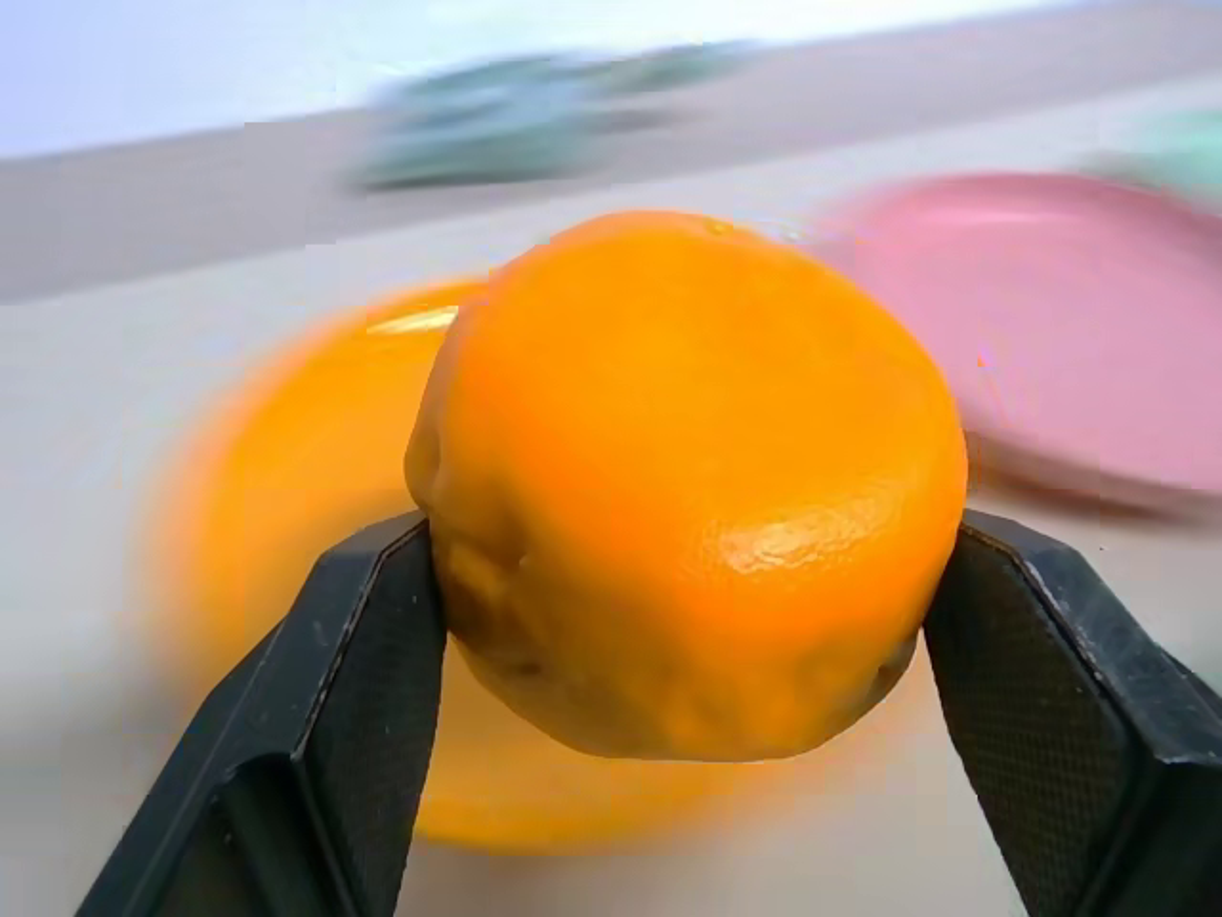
Q: Find the true width of the round orange toy at (690, 459). Tell me briefly.
A: Probably around 2.3 inches.
